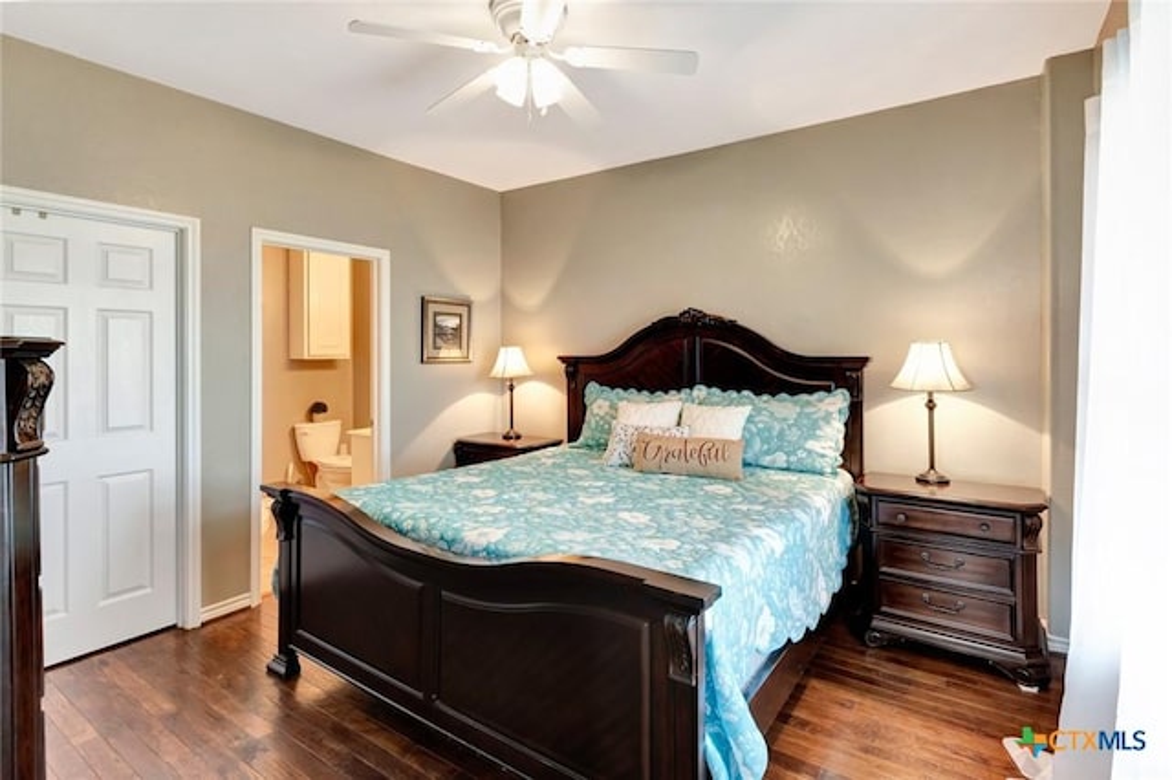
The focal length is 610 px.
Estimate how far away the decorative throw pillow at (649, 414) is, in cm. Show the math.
Endpoints: (616, 414), (680, 414)
True size ≈ 36.3 cm
Apparent size = 680 - 616 = 64 px
Distance = focal length * true size / apparent size = 610 * 36.3 / 64 = 346.0 cm
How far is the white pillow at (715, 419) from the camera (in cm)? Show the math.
Endpoints: (680, 421), (746, 423)
True size ≈ 34.6 cm
Apparent size = sqrt((746 - 680)^2 + (423 - 421)^2) = 66 px
Distance = focal length * true size / apparent size = 610 * 34.6 / 66 = 319.8 cm
